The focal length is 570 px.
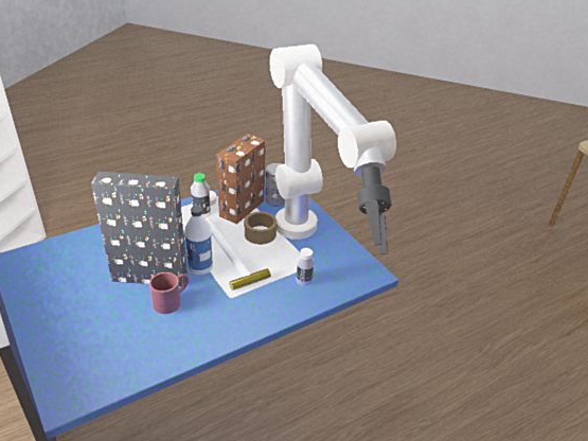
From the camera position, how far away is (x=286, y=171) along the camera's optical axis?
5.052ft

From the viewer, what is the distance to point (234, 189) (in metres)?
1.62

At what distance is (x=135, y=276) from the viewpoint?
1461 mm

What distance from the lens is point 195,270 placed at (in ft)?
4.94

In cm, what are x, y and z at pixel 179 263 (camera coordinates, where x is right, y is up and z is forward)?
(-28.7, -10.7, 142.7)

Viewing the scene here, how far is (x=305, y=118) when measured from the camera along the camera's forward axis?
4.870ft

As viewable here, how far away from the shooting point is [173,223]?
135.1 centimetres

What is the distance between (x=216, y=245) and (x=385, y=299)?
3.372ft

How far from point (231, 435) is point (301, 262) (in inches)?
29.73

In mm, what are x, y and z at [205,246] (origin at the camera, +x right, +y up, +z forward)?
(-228, -66, 1461)

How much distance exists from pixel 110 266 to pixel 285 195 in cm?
49.4

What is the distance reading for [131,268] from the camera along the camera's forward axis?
4.745ft

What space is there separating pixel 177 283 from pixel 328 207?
161.8 centimetres

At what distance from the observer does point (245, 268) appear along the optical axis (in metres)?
1.50

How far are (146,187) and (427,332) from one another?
1401 millimetres

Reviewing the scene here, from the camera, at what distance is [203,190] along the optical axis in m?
1.65

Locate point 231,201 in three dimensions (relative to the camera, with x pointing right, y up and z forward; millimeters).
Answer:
(-181, 53, 1652)

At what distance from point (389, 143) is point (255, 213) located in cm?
50.1
